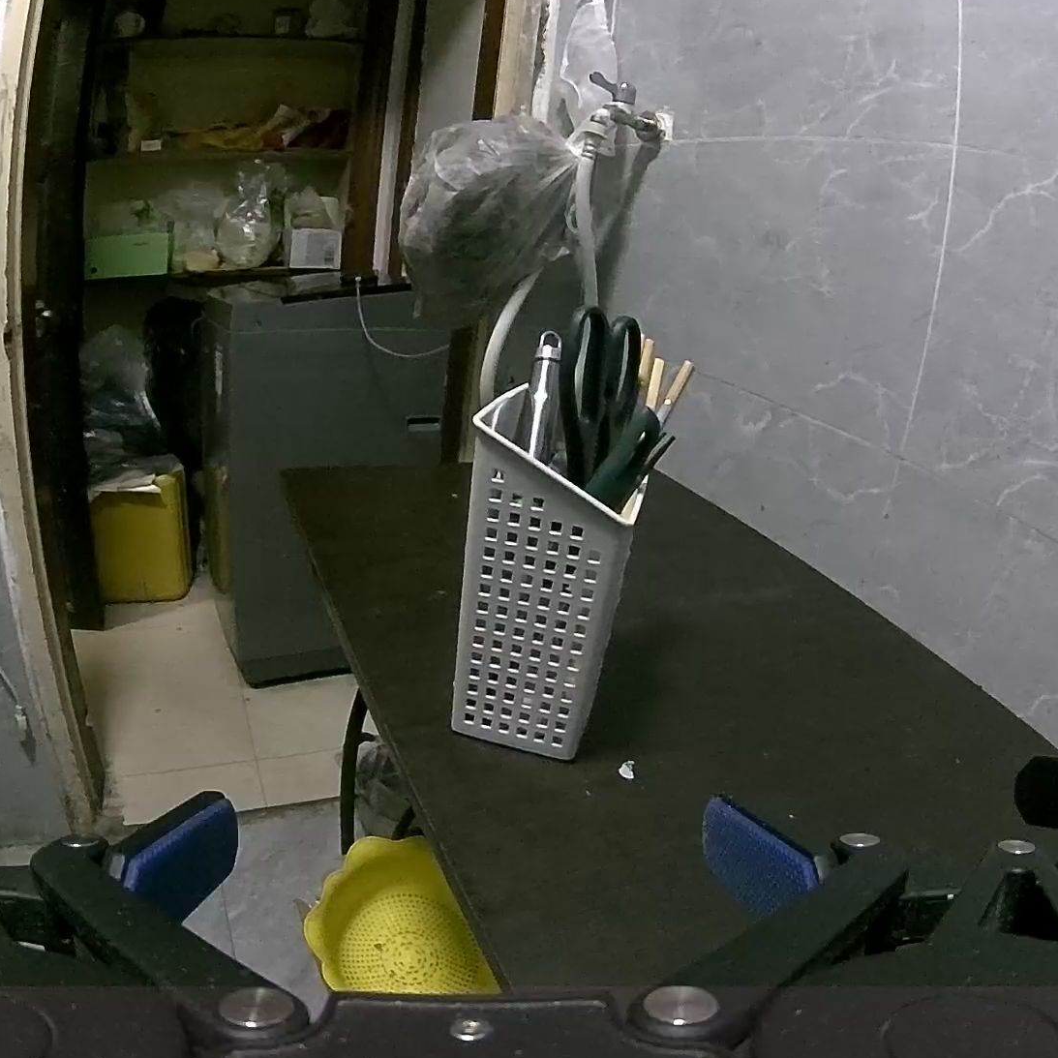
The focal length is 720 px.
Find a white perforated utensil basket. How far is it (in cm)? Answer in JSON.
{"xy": [545, 557], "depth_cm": 36.7}
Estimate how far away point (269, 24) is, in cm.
149.8
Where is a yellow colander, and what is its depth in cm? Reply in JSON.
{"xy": [383, 928], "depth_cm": 70.4}
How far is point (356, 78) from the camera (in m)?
1.645
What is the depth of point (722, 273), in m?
0.785
